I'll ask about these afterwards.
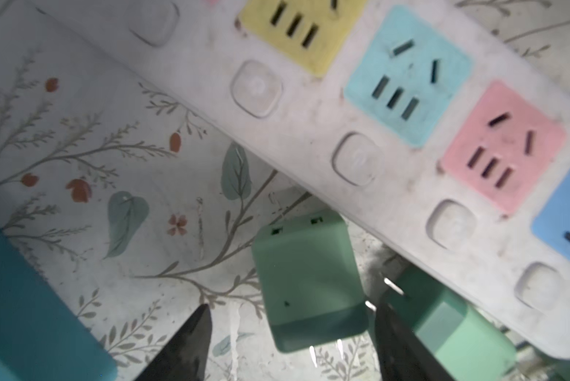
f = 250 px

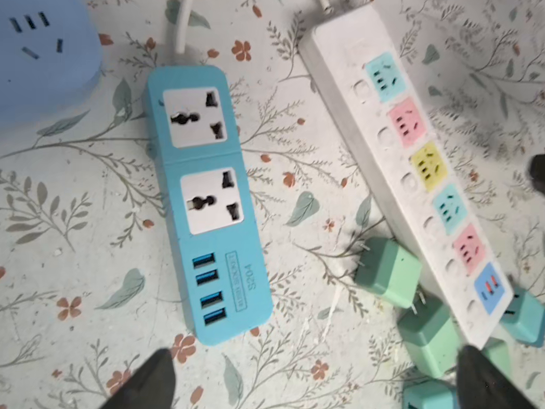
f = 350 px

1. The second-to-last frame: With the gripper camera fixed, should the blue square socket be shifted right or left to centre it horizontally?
Left
